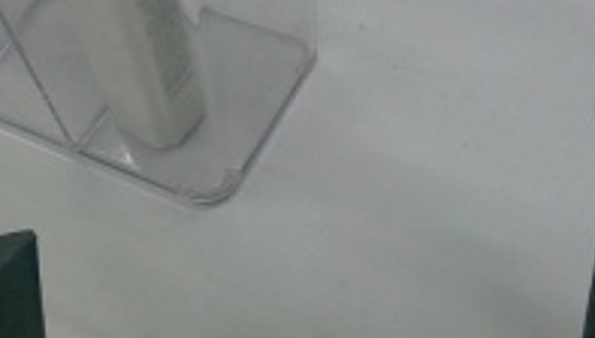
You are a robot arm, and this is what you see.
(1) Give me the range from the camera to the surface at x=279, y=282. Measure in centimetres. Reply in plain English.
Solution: Roughly 14.5 cm from the viewpoint.
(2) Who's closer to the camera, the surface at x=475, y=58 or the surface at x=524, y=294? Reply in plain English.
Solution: The surface at x=524, y=294 is the nearer one.
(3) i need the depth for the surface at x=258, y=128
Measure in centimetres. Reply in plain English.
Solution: 16.0 cm or so.
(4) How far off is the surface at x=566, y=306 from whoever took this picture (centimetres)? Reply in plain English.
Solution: It's about 14.0 cm away.
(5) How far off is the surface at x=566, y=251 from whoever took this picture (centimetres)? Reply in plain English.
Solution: Looks like 14.7 cm.
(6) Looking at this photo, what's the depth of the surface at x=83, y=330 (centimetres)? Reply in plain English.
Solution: Maybe 14.0 cm.
